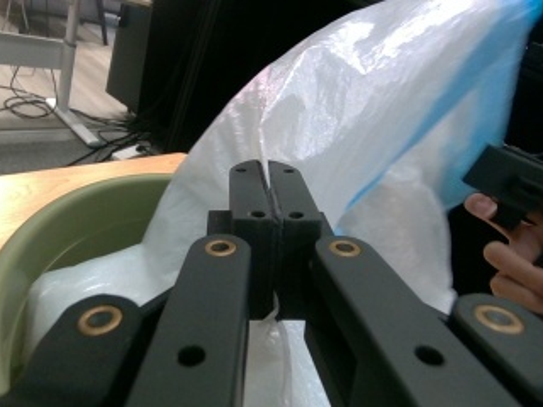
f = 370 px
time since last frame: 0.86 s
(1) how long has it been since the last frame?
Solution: 0.86 s
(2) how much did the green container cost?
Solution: can't tell from the photo.
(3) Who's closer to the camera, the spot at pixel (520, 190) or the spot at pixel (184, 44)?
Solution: The spot at pixel (520, 190).
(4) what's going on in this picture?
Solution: a black gripper is pinching a white and blue plastic bag over a green bin, with someone's hand visible at the right.
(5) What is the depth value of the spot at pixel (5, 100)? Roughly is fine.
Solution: 176 cm.
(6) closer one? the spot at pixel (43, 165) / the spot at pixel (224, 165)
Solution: The spot at pixel (224, 165).
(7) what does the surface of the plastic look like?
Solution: it's shiny and wrinkled, and a bit see-through.
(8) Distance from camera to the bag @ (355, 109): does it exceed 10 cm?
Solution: Yes.
